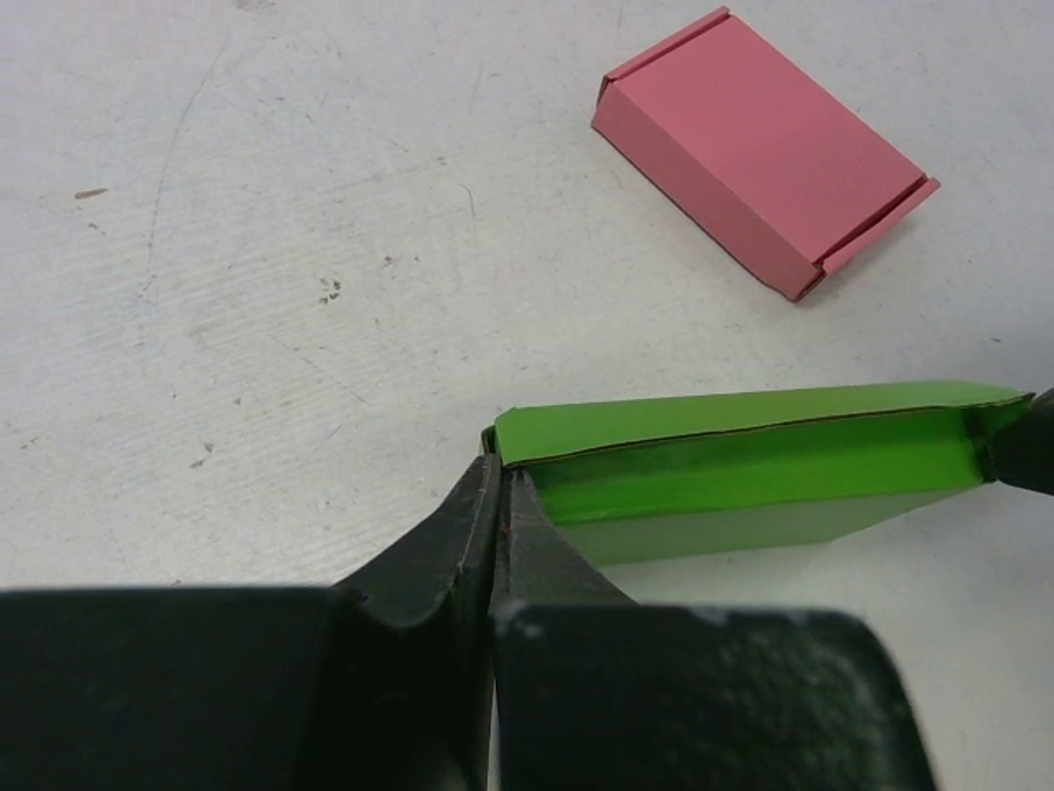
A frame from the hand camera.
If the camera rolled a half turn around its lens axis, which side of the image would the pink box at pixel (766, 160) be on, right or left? left
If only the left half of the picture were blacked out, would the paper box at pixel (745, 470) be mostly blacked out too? no
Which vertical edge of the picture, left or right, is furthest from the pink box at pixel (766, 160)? left
